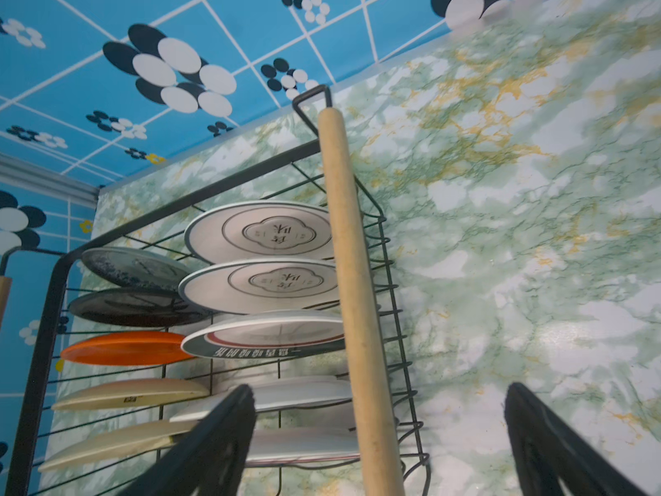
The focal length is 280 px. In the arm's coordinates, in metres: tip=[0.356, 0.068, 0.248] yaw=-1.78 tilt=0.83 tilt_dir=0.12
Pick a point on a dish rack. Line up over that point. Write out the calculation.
Dish rack: at (396, 339)
Going straight down, the gripper lands at: (444, 359)
Gap right in the picture ≈ -0.052 m
Gap up in the picture ≈ 0.020 m
Picture right, in the arm's axes = (cos(yaw), sin(yaw)) = (cos(-1.78), sin(-1.78)) = (-0.208, -0.978)
Picture up, in the arm's axes = (-sin(yaw), cos(yaw)) = (0.978, -0.208)
Move = gap right * picture right + gap up * picture up = -0.052 * (-0.208, -0.978) + 0.020 * (0.978, -0.208) = (0.030, 0.047) m
New position = tip + move = (0.356, 0.068) + (0.030, 0.047) = (0.386, 0.115) m
Distance to move = sqrt(0.030^2 + 0.047^2) = 0.056 m
Lined up to begin with (within 0.02 m)? 0.056 >= 0.02, so no
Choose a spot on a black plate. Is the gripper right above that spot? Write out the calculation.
Black plate: at (130, 306)
Going straight down, the gripper lands at: (444, 359)
Gap right in the picture ≈ -0.374 m
Gap up in the picture ≈ 0.053 m
Picture right, in the arm's axes = (cos(yaw), sin(yaw)) = (cos(-1.78), sin(-1.78)) = (-0.208, -0.978)
Picture up, in the arm's axes = (-sin(yaw), cos(yaw)) = (0.978, -0.208)
Move = gap right * picture right + gap up * picture up = -0.374 * (-0.208, -0.978) + 0.053 * (0.978, -0.208) = (0.130, 0.355) m
New position = tip + move = (0.356, 0.068) + (0.130, 0.355) = (0.486, 0.423) m
Distance to move = sqrt(0.130^2 + 0.355^2) = 0.378 m
Lined up (within 0.02 m)? 0.378 >= 0.02, so no
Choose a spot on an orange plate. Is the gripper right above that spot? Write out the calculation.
Orange plate: at (136, 348)
Going straight down, the gripper lands at: (444, 359)
Gap right in the picture ≈ -0.340 m
Gap up in the picture ≈ 0.008 m
Picture right, in the arm's axes = (cos(yaw), sin(yaw)) = (cos(-1.78), sin(-1.78)) = (-0.208, -0.978)
Picture up, in the arm's axes = (-sin(yaw), cos(yaw)) = (0.978, -0.208)
Move = gap right * picture right + gap up * picture up = -0.340 * (-0.208, -0.978) + 0.008 * (0.978, -0.208) = (0.079, 0.331) m
New position = tip + move = (0.356, 0.068) + (0.079, 0.331) = (0.435, 0.399) m
Distance to move = sqrt(0.079^2 + 0.331^2) = 0.340 m
Lined up (within 0.02 m)? 0.340 >= 0.02, so no
